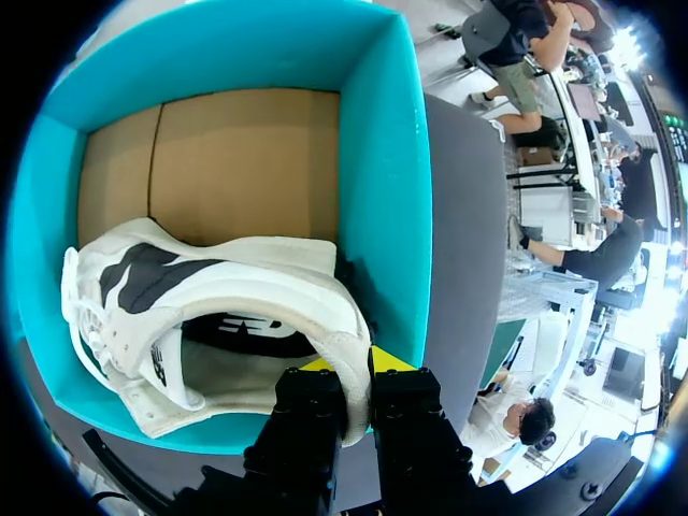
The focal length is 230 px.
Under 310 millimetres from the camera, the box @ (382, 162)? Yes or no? yes
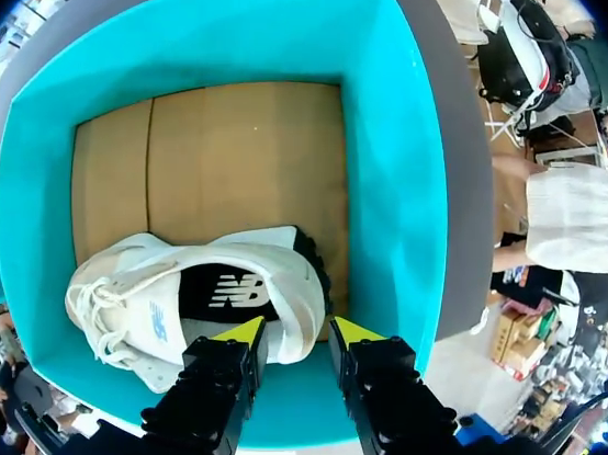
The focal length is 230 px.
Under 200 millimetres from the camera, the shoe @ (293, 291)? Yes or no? yes
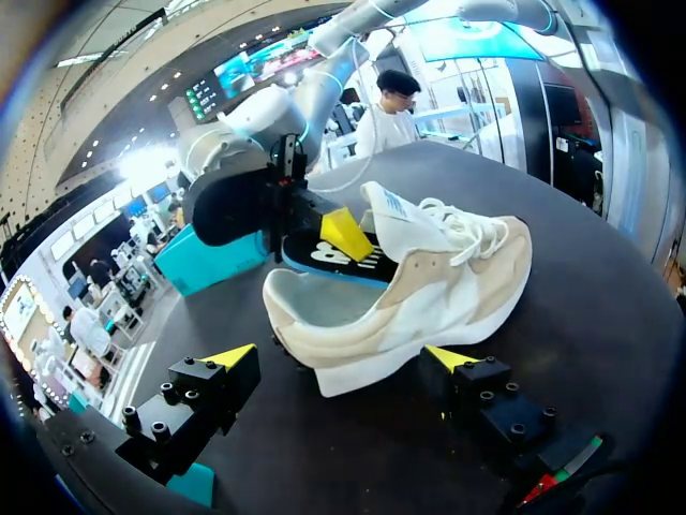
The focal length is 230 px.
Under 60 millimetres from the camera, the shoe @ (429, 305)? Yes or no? no
